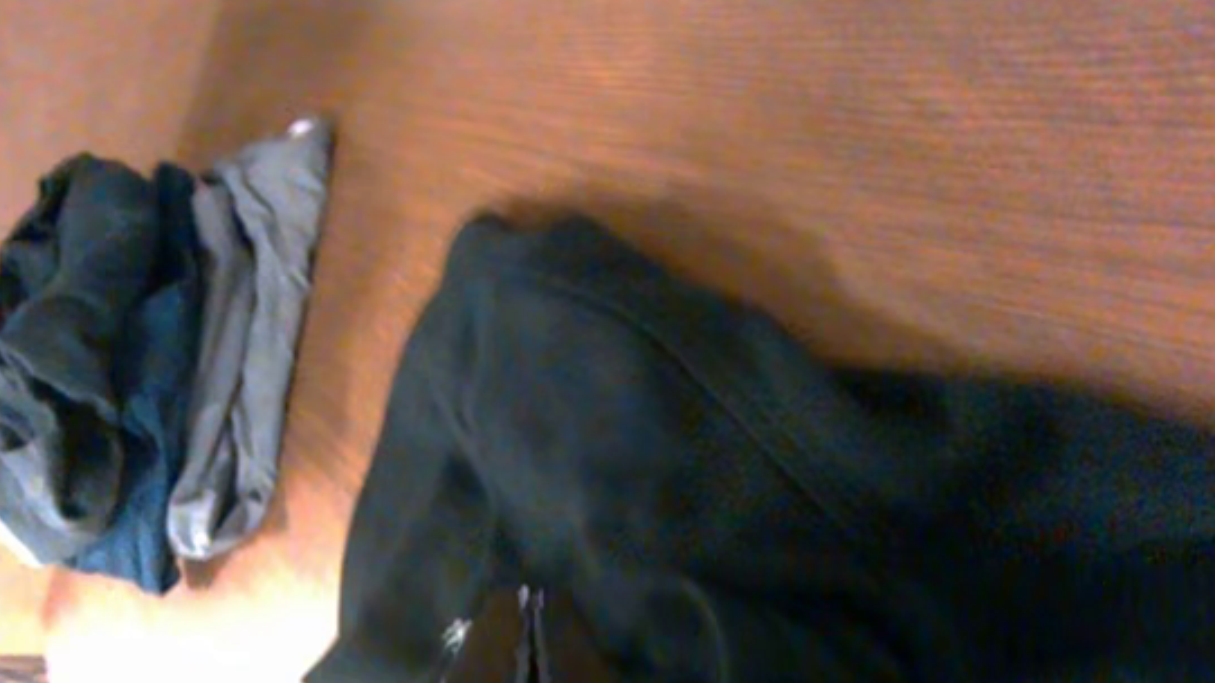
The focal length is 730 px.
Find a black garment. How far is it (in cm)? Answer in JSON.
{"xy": [99, 279], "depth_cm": 38.9}
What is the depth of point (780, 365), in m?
0.182
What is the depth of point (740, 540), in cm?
17.4
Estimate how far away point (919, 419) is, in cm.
16.1
